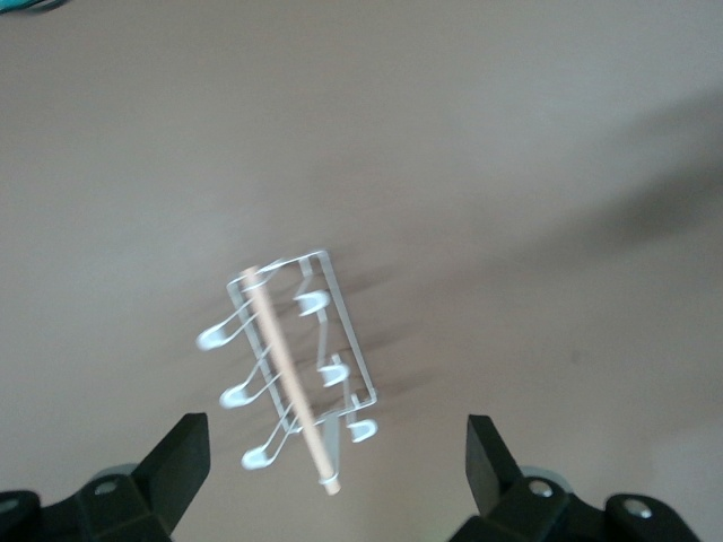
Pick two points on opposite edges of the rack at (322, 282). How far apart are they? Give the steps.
Actual size ≈ 24.9 cm
Opposite edges: (251, 267), (330, 493)
Size in pixels = √((330 − 251)² + (493 − 267)²) = 239 px
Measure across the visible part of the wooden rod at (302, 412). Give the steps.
Actual size ≈ 25.0 cm
Opposite edges: (248, 269), (333, 493)
Size in pixels = √((333 − 248)² + (493 − 269)²) = 240 px
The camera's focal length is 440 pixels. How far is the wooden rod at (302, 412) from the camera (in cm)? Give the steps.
Depth = focal length × actual size / size in pixels = 440 × 25.0 / 240 = 45.8 cm
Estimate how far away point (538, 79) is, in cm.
58.8
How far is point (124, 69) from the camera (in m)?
0.558
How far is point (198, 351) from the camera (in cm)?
60.8
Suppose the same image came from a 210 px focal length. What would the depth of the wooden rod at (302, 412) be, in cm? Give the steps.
Depth = focal length × actual size / size in pixels = 210 × 25.0 / 240 = 21.9 cm
